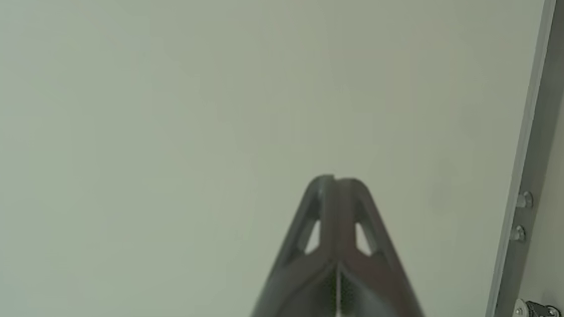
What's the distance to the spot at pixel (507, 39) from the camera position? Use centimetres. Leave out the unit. 79.5
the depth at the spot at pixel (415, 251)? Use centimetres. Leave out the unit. 99.6
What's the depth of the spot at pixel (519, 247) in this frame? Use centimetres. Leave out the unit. 102.5
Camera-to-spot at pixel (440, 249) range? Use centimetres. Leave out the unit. 99.7
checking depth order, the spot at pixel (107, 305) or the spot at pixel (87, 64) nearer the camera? spot at pixel (87, 64)
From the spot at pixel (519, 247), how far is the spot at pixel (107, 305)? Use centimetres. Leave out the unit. 89.0
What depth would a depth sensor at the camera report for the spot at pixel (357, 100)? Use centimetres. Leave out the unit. 84.6
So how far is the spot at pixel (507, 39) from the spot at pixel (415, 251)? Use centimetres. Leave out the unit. 45.6
